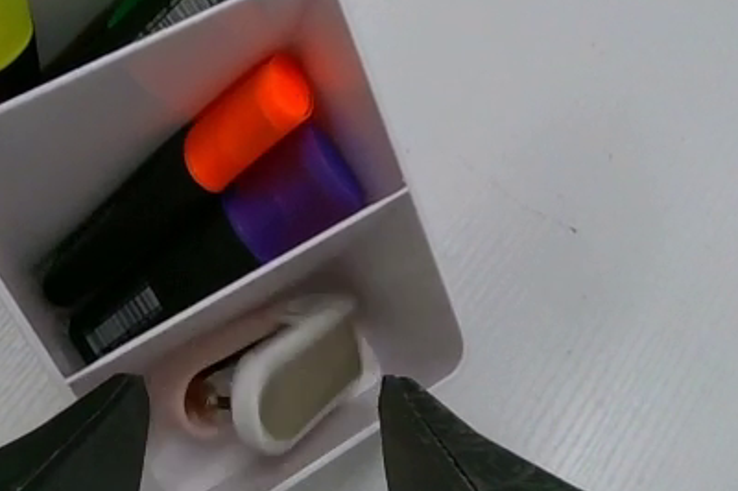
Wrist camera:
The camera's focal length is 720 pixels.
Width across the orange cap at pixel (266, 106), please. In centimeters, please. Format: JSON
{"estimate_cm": 1.9}
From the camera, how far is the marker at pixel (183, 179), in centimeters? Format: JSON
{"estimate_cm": 19.3}
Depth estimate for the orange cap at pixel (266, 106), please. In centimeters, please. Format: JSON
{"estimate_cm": 17.9}
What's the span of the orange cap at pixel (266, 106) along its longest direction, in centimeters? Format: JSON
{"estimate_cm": 3.8}
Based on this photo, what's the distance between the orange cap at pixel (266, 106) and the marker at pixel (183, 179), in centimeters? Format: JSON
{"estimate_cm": 3.1}
